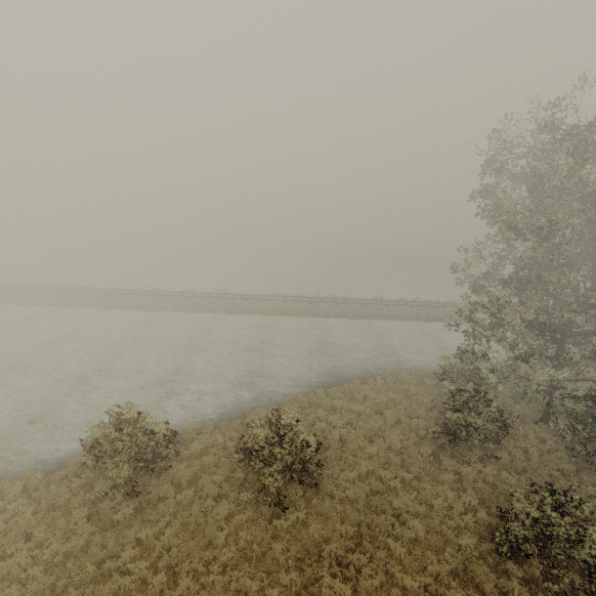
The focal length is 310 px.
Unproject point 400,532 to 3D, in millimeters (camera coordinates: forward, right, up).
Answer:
(10262, 3339, -7671)

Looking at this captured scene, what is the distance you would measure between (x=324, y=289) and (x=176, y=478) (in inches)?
1332

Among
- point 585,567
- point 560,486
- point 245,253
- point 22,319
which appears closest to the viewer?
point 585,567

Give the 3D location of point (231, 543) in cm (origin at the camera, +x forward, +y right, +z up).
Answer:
(974, -205, -758)

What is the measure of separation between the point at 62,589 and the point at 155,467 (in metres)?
3.77

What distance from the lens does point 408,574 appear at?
9.43 m

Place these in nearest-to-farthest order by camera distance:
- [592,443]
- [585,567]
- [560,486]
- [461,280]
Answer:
1. [585,567]
2. [592,443]
3. [560,486]
4. [461,280]

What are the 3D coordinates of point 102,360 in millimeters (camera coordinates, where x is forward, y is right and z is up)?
(21538, -13383, -4262)

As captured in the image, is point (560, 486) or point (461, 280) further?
point (461, 280)

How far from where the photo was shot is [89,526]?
1010 cm

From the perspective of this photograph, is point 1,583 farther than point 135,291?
No

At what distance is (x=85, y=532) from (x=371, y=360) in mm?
18246

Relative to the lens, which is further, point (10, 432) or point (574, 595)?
point (10, 432)

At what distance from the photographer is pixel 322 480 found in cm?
1193

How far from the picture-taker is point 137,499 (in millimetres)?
10753

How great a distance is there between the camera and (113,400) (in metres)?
17.2

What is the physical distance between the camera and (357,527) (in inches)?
398

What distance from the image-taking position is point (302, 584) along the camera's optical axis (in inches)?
356

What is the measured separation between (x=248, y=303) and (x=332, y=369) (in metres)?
14.4

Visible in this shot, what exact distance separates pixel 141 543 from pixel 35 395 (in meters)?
12.3

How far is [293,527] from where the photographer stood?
10.5 m
